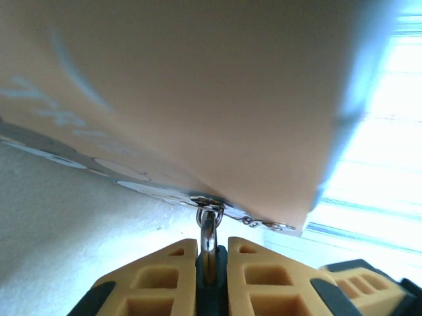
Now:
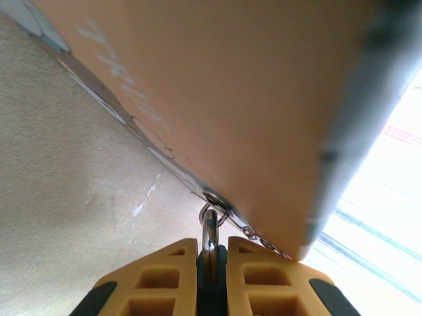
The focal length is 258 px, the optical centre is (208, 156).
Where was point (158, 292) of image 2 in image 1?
on the gripper
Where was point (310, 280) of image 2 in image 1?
on the gripper
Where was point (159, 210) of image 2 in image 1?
hidden
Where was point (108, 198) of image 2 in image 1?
hidden
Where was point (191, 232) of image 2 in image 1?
hidden
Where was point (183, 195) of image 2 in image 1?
hidden
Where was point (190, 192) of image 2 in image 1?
hidden
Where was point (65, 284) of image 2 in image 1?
out of view
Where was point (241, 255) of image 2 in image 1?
on the gripper
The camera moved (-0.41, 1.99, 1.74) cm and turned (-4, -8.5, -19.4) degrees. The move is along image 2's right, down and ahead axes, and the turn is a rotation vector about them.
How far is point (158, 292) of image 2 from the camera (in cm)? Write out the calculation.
Match in image 1: it moves with the camera, so can't triangulate
Depth ≈ 5.9 cm
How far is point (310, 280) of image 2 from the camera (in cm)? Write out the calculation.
Match in image 1: it moves with the camera, so can't triangulate
Depth ≈ 6.1 cm
